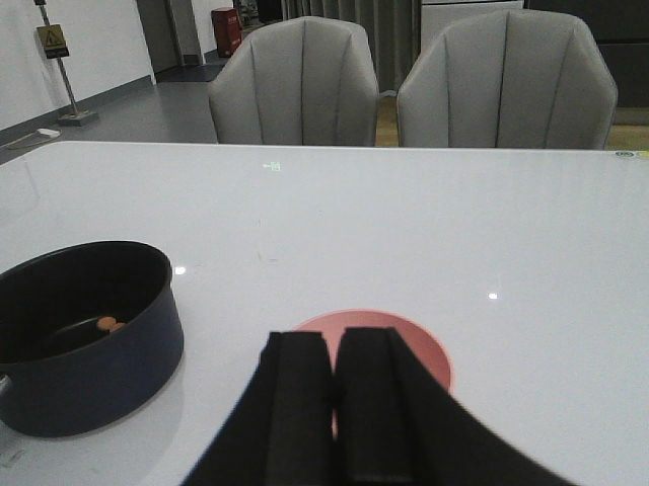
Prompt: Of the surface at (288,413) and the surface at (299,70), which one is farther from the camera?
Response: The surface at (299,70)

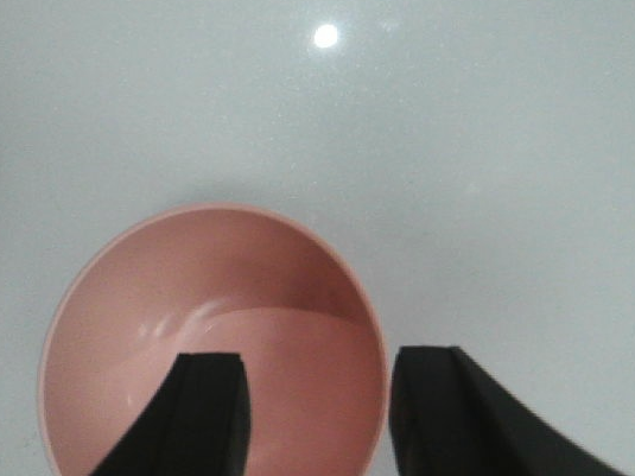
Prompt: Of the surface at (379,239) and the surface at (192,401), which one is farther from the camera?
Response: The surface at (379,239)

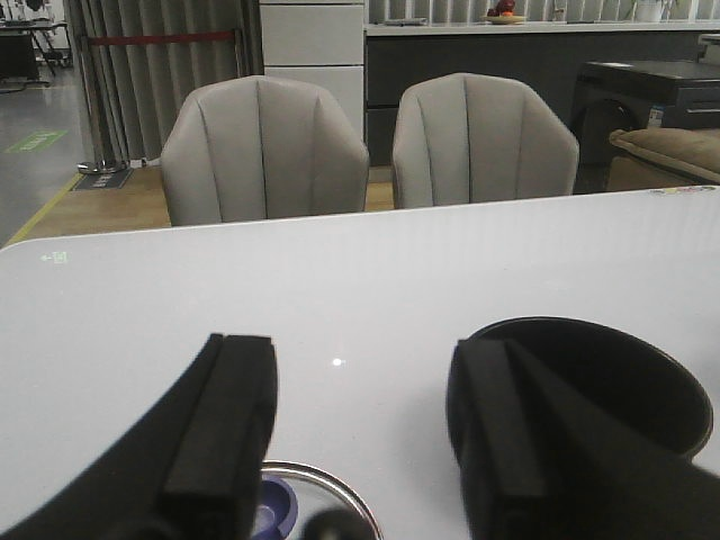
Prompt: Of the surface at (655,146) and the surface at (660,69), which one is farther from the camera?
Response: The surface at (660,69)

